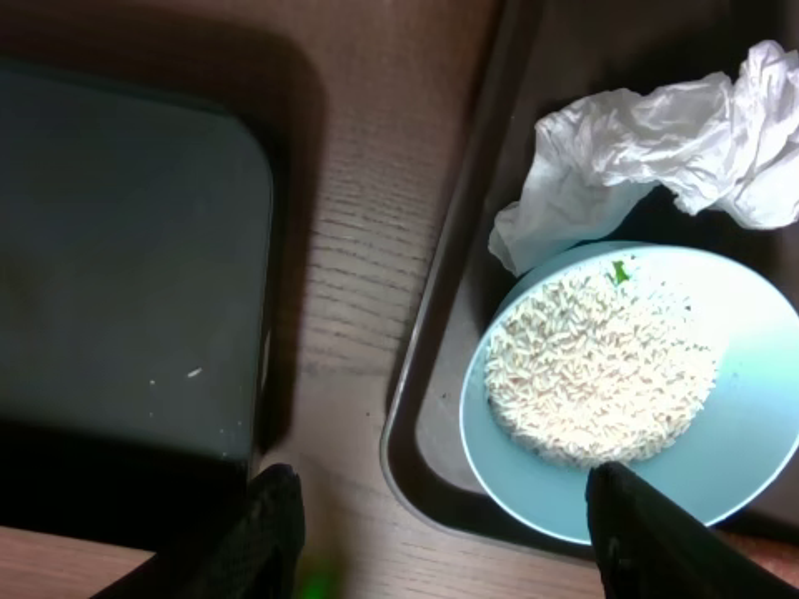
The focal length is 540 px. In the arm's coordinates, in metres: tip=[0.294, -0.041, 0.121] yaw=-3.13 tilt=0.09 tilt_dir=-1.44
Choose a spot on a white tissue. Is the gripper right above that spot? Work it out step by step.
White tissue: at (723, 140)
Going straight down, the gripper lands at: (442, 273)
Error right in the image ~ 0.084 m
Error up in the image ~ 0.054 m
Image right, in the arm's axes = (cos(yaw), sin(yaw)) = (cos(-3.13), sin(-3.13)) = (-1.000, -0.012)
Image up, in the arm's axes = (-sin(yaw), cos(yaw)) = (0.012, -1.000)
Move = error right * image right + error up * image up = 0.084 * (-1.000, -0.012) + 0.054 * (0.012, -1.000) = (-0.083, -0.055) m
New position = tip + move = (0.294, -0.041) + (-0.083, -0.055) = (0.211, -0.096) m
Distance to move = sqrt((-0.083)**2 + (-0.055)**2) = 0.100 m
Lined up (within 0.02 m)? 0.100 >= 0.02, so no
